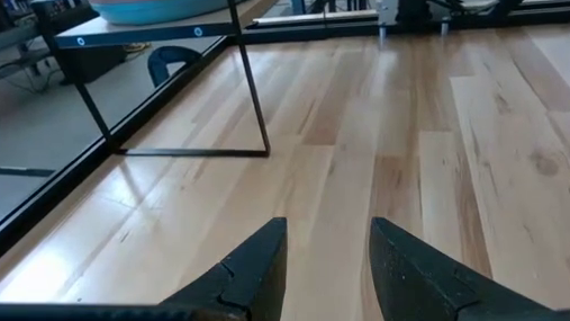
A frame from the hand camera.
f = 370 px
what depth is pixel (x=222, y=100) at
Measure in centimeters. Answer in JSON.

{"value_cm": 54.2}

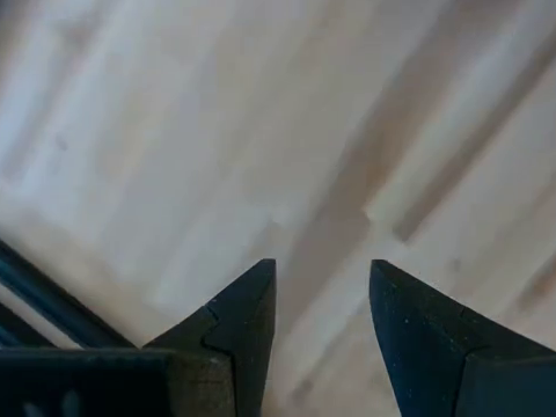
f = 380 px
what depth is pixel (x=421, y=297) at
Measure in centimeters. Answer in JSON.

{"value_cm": 7.9}

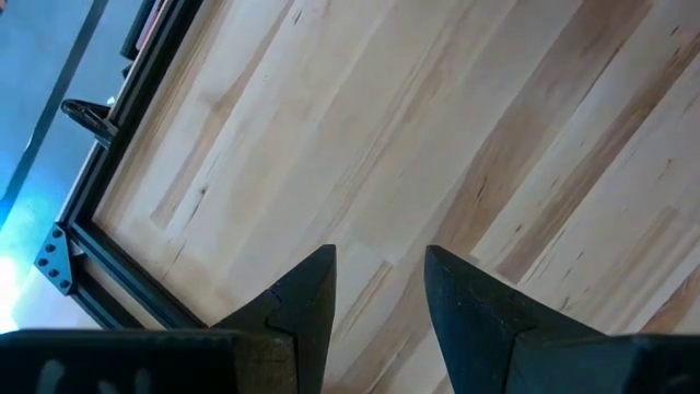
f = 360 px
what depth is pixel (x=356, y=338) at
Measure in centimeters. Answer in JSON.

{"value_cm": 32.8}

